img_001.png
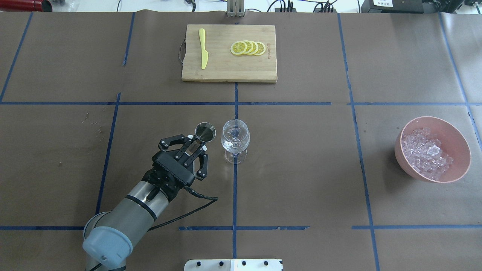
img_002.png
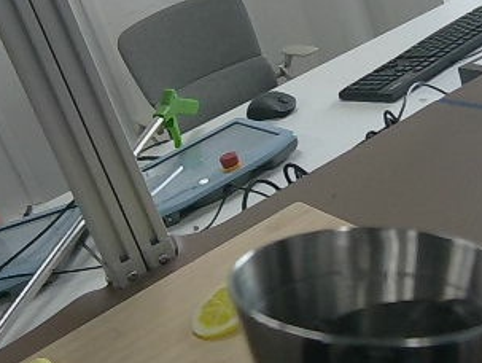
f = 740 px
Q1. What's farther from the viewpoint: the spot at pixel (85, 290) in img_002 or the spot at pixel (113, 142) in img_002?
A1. Probably the spot at pixel (85, 290) in img_002.

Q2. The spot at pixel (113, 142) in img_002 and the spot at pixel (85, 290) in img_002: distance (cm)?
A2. It comes to 35.7 cm.

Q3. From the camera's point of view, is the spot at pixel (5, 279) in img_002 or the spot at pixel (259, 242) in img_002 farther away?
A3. It would be the spot at pixel (5, 279) in img_002.

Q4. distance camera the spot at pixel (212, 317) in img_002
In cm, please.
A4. Approximately 58.2 cm.

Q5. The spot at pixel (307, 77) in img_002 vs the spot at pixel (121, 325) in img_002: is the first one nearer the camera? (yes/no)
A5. no

